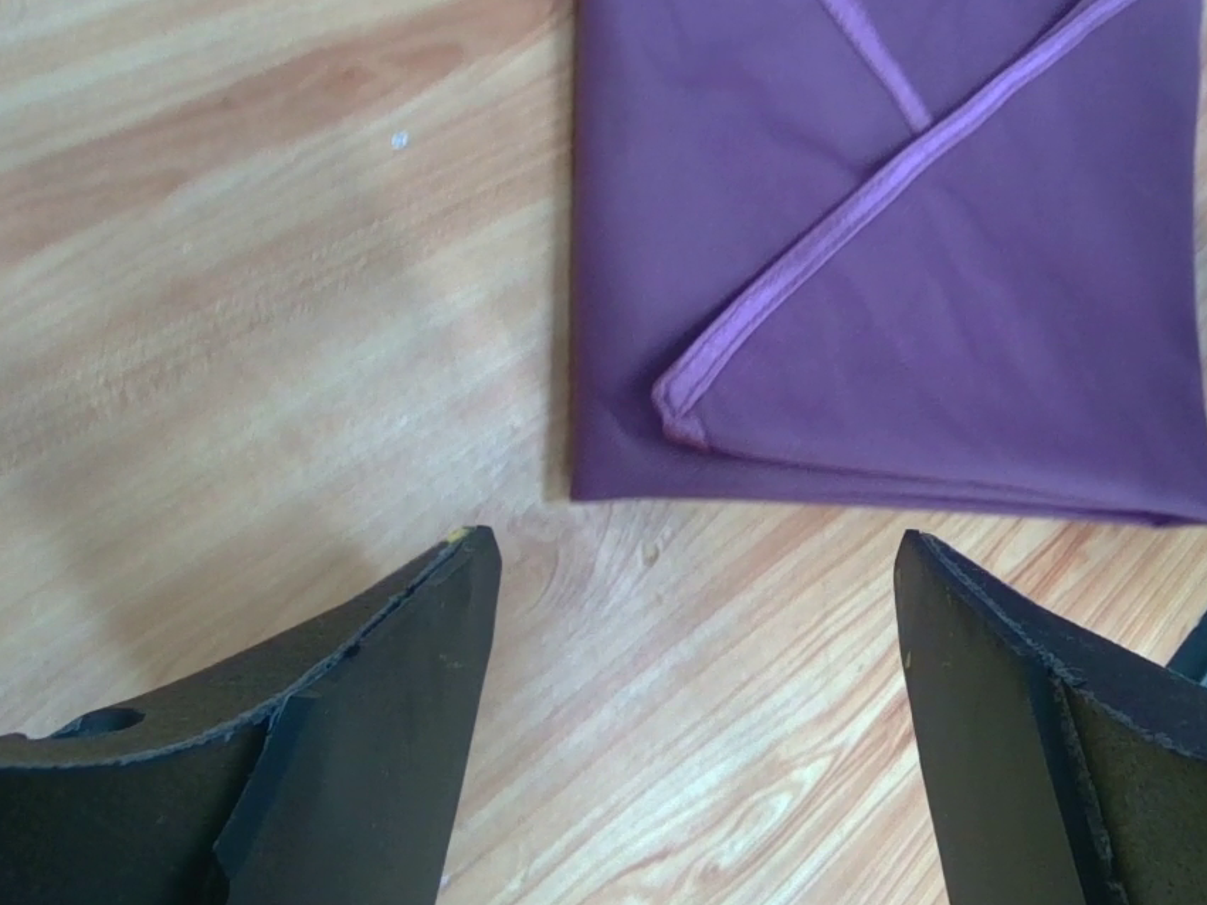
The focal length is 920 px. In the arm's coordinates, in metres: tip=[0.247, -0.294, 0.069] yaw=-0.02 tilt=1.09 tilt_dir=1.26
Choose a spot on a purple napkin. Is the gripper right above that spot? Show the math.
Purple napkin: at (885, 290)
Where the gripper would land: (558, 560)
Error right in the image ≈ 0.091 m
Error up in the image ≈ 0.075 m
Image right, in the arm's axes = (cos(yaw), sin(yaw)) = (cos(-0.02), sin(-0.02)) = (1.000, -0.020)
Image up, in the arm's axes = (-sin(yaw), cos(yaw)) = (0.020, 1.000)
Move = error right × image right + error up × image up = 0.091 × (1.000, -0.020) + 0.075 × (0.020, 1.000) = (0.092, 0.073) m
New position = tip + move = (0.247, -0.294) + (0.092, 0.073) = (0.339, -0.221) m
Length of the move = √(0.092² + 0.073²) = 0.117 m
Lined up (within 0.02 m)? 0.117 ≥ 0.02, so no
